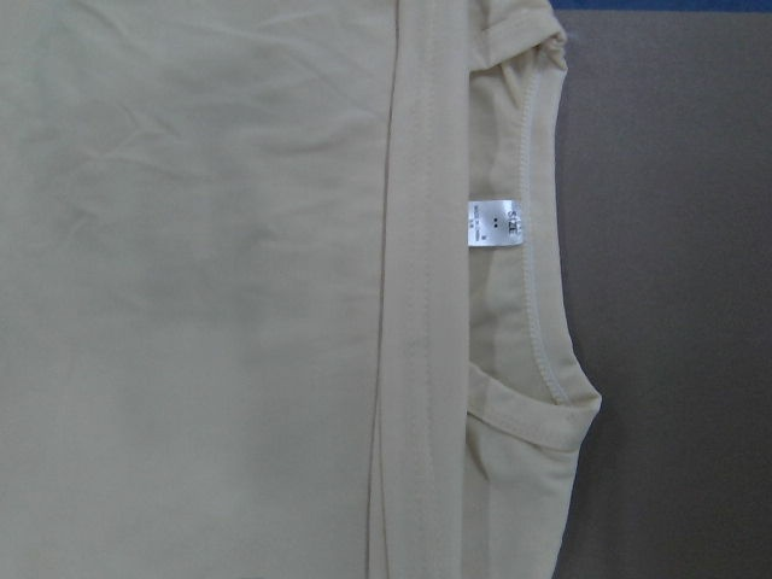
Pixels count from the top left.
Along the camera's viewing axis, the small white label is 24.7 cm out.
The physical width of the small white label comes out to 2.3 cm.
